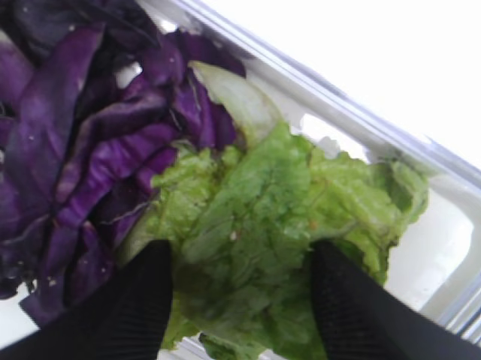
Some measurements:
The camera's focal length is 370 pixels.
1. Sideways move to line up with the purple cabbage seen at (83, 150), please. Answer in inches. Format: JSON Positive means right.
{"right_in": -2.1}
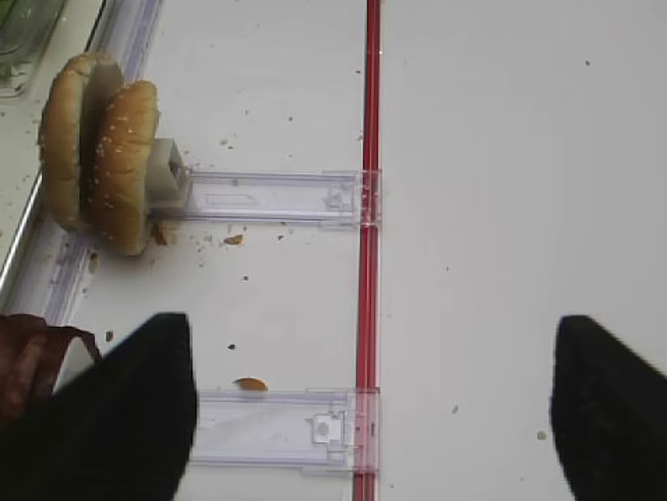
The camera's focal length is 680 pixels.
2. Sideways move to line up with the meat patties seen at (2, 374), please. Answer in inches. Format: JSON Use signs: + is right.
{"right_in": -5.8}
